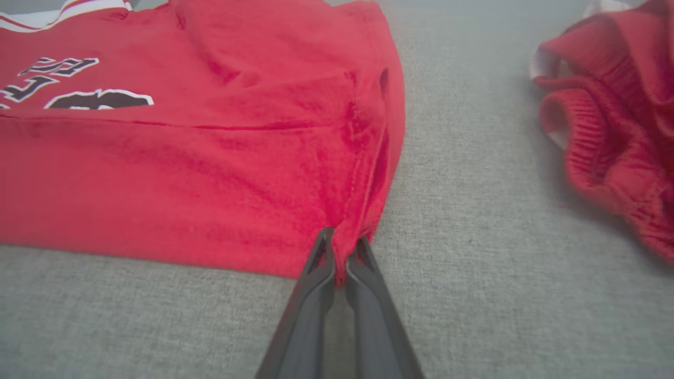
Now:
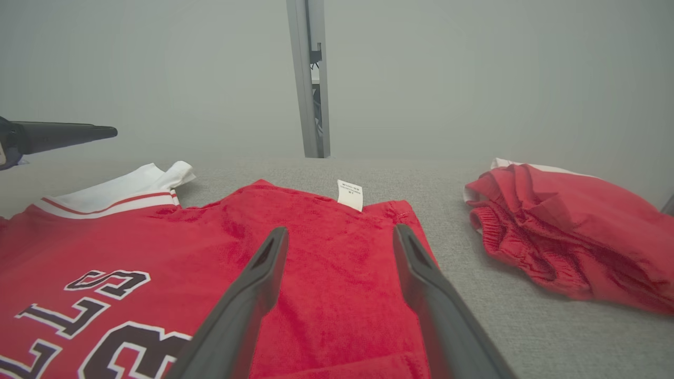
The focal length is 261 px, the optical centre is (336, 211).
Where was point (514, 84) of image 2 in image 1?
out of view
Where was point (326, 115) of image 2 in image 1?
out of view
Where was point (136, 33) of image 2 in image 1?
out of view
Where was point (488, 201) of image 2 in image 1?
[586, 78]
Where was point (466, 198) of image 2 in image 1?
[535, 71]
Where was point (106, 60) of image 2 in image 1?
out of view
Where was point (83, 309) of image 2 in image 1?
moved
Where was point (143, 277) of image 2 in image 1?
moved
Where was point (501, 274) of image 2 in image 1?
[585, 224]
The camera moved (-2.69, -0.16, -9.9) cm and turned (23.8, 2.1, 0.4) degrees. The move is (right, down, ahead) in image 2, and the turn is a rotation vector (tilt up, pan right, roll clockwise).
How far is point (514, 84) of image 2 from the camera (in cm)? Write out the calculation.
Same point in image 1: out of view, so can't triangulate
Estimated depth ~ 54.5 cm
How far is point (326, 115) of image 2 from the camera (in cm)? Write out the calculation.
Same point in image 1: out of view, so can't triangulate
Estimated depth ~ 63.2 cm
